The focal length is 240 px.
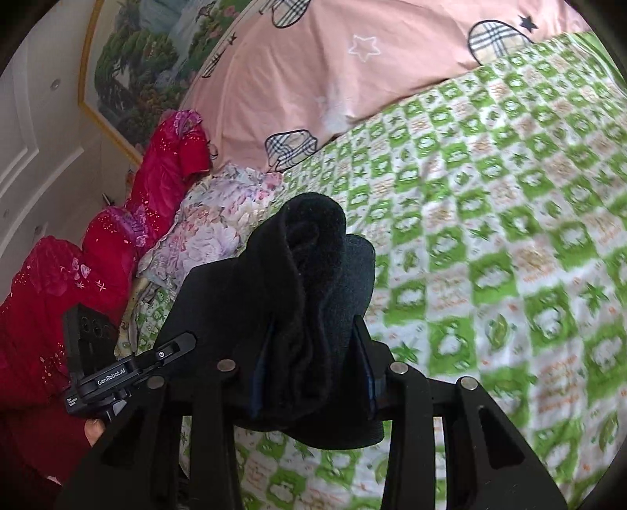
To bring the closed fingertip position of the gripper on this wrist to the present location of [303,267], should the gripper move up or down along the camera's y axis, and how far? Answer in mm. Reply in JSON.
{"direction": "up", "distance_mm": 33}

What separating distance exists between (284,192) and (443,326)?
1.608ft

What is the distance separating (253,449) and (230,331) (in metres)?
0.159

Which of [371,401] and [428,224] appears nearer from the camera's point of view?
[371,401]

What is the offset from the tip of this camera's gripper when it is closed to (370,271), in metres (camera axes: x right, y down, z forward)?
(0.034, -0.029, 0.011)

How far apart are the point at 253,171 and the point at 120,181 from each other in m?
1.653

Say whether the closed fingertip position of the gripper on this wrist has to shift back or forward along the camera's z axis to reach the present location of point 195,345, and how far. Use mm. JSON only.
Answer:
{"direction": "forward", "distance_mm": 67}

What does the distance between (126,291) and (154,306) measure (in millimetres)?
151

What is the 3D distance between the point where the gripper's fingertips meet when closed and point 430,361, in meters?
0.100

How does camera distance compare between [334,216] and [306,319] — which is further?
[334,216]

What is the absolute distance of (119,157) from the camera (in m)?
1.195

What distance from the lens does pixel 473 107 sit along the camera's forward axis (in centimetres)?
24.6

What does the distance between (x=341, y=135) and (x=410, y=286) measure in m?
0.388

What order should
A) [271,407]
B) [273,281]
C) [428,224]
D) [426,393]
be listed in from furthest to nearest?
[428,224] > [273,281] > [271,407] > [426,393]

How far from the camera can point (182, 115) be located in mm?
536

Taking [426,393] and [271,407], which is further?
[271,407]

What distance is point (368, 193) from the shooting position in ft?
1.130

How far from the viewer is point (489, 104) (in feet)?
0.743

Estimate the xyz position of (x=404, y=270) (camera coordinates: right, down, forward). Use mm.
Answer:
(92, 11, 223)

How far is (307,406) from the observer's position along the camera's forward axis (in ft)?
0.279

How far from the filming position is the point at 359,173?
37.2 cm

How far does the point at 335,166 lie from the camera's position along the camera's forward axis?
0.442 metres

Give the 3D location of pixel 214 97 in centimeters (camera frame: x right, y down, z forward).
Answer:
(-25.3, -42.8, 49.8)

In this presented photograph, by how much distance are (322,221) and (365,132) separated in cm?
37.8

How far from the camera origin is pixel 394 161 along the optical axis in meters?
0.330

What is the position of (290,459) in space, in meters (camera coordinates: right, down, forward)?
(-0.018, 0.182, 0.163)

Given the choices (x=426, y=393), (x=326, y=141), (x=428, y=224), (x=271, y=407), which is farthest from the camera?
(x=326, y=141)
